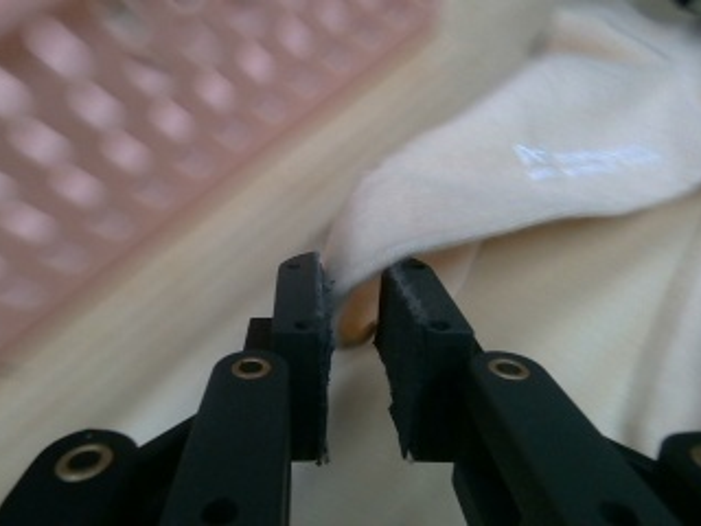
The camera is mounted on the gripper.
Estimate the camera's range to point column 158, row 340.
A) 13.5 cm B) 6.6 cm
A

Estimate the camera's range to point column 623, row 134.
A) 14.7 cm B) 7.0 cm C) 3.3 cm
A

Estimate the camera's range to point column 520, row 338.
A) 13.0 cm B) 26.9 cm
A

Estimate the camera's range to point column 246, row 406.
A) 3.4 cm B) 11.3 cm C) 6.2 cm D) 20.5 cm
C

Estimate the camera's range to point column 193, row 82.
A) 12.2 cm B) 25.5 cm C) 53.5 cm D) 112.0 cm
A

